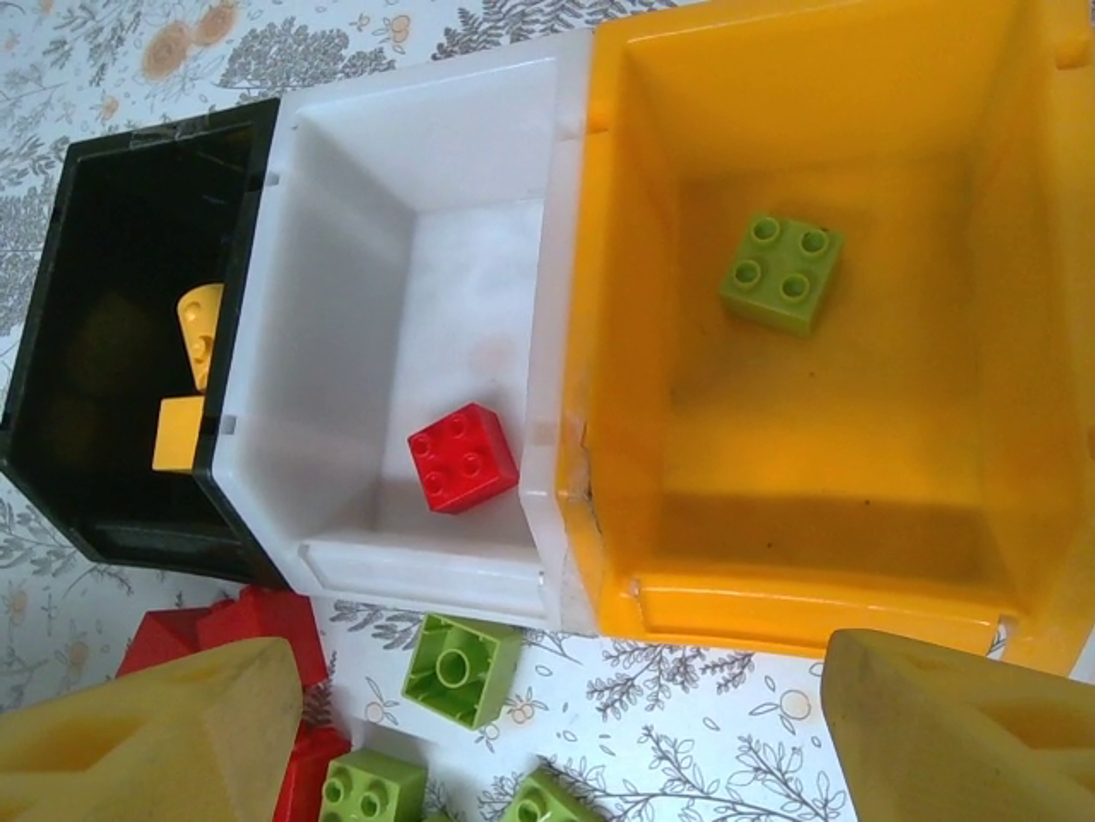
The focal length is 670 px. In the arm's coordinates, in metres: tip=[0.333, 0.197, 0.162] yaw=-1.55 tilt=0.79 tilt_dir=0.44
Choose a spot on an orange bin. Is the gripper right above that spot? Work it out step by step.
Orange bin: pixel (770, 488)
Spot straight below the gripper: (702, 627)
Error right in the picture ≈ 0.020 m
Error up in the picture ≈ 0.043 m
Picture right, in the arm's axes = (cos(yaw), sin(yaw)) = (cos(-1.55), sin(-1.55)) = (0.021, -1.000)
Picture up, in the arm's axes = (-sin(yaw), cos(yaw)) = (1.000, 0.021)
Move = error right × picture right + error up × picture up = 0.020 × (0.021, -1.000) + 0.043 × (1.000, 0.021) = (0.043, -0.019) m
Target = tip + move = (0.333, 0.197) + (0.043, -0.019) = (0.376, 0.178) m
Distance to move = √(0.043² + (-0.019)²) = 0.047 m
Lined up (within 0.02 m)? 0.047 ≥ 0.02, so no
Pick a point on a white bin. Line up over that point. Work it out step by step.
White bin: pixel (408, 295)
Spot straight below the gripper: (702, 627)
Error right in the picture ≈ -0.125 m
Error up in the picture ≈ 0.140 m
Picture right, in the arm's axes = (cos(yaw), sin(yaw)) = (cos(-1.55), sin(-1.55)) = (0.021, -1.000)
Picture up, in the arm's axes = (-sin(yaw), cos(yaw)) = (1.000, 0.021)
Move = error right × picture right + error up × picture up = -0.125 × (0.021, -1.000) + 0.140 × (1.000, 0.021) = (0.137, 0.128) m
Target = tip + move = (0.333, 0.197) + (0.137, 0.128) = (0.470, 0.325) m
Distance to move = √(0.137² + 0.128²) = 0.187 m
Lined up before the move (within 0.02 m)? 0.187 ≥ 0.02, so no
